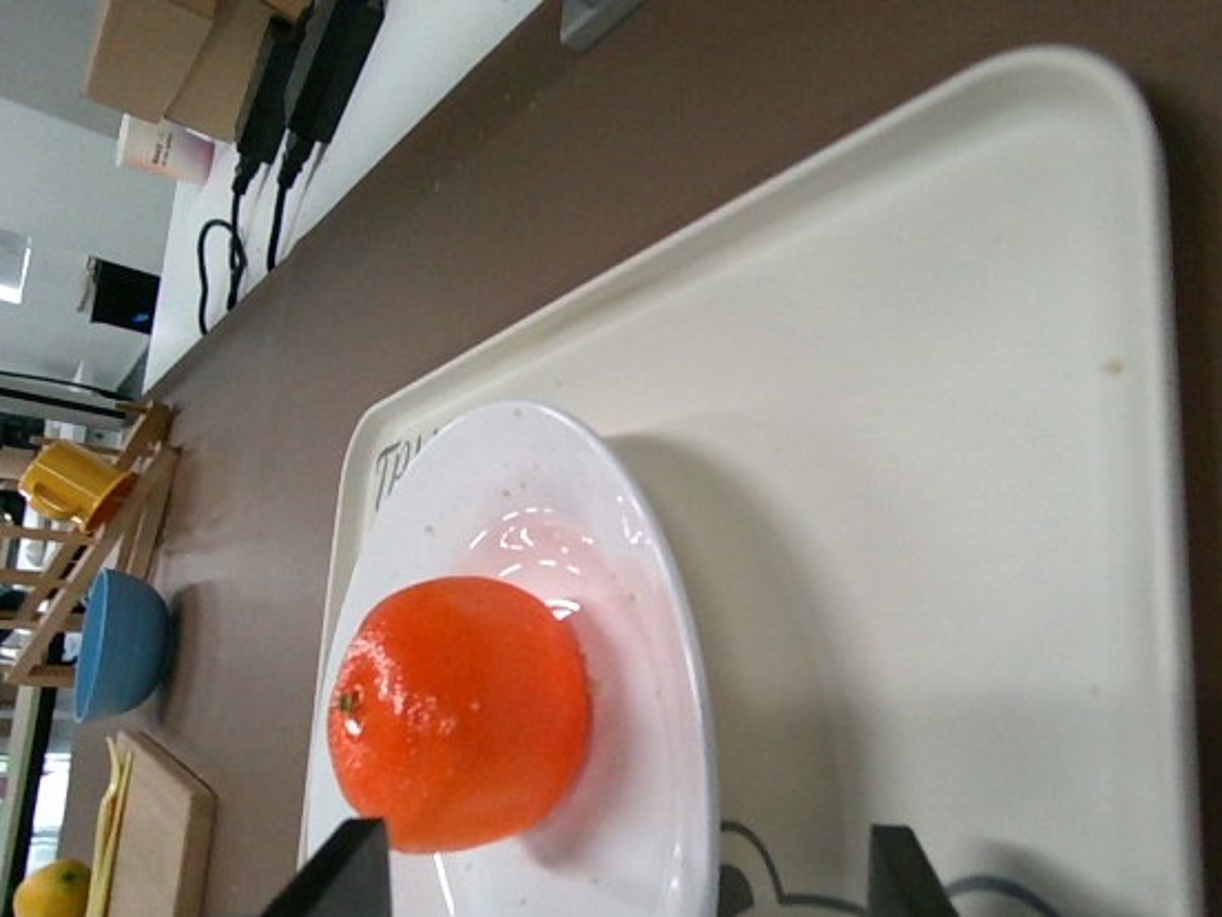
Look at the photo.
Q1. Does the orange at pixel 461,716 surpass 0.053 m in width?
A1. yes

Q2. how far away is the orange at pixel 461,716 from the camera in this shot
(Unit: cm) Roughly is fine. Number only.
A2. 21

